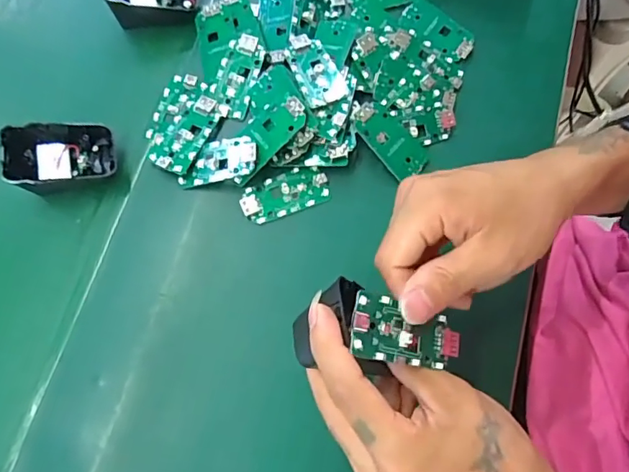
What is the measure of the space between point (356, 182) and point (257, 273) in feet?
0.32

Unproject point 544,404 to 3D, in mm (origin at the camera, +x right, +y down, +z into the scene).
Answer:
(193, 141, 405)

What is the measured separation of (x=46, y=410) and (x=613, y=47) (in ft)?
2.76

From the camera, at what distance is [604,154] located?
27.3cm

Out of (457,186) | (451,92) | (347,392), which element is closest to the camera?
(347,392)

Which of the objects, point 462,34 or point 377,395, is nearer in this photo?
point 377,395

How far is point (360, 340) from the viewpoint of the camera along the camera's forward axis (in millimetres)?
237

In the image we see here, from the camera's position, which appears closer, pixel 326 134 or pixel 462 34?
pixel 326 134

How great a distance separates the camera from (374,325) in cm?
24.4

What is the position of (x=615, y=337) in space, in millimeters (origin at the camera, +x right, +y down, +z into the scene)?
(238, 80, 379)

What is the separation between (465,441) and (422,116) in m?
0.24

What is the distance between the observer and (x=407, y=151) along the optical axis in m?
0.37

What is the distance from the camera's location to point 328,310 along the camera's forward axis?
24.6 cm

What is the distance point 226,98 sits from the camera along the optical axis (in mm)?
381

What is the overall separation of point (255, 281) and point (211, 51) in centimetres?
18.4

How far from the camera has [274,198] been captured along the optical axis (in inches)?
14.31

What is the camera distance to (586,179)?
26.2 cm

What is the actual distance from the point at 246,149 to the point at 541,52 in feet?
0.84

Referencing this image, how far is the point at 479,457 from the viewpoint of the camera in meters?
0.23

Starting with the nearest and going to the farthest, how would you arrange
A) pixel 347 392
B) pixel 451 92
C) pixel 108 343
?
pixel 347 392, pixel 108 343, pixel 451 92

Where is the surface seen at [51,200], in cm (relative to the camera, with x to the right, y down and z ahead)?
(-19.4, -2.6, 37.9)

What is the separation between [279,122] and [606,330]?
30.5 centimetres

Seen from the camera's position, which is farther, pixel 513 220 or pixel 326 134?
pixel 326 134
